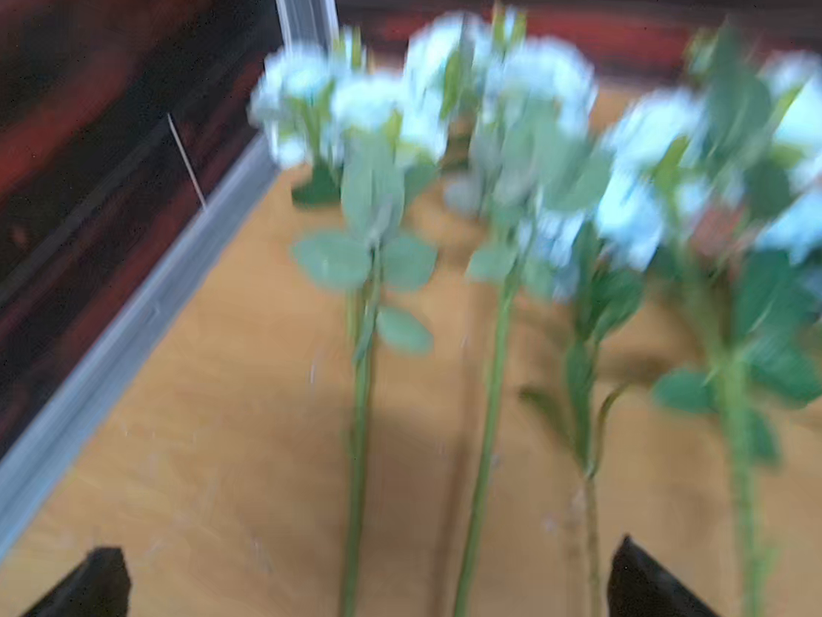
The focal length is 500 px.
The stem at pixel 509,284 is located 7 inches from the end effector's fingertips.
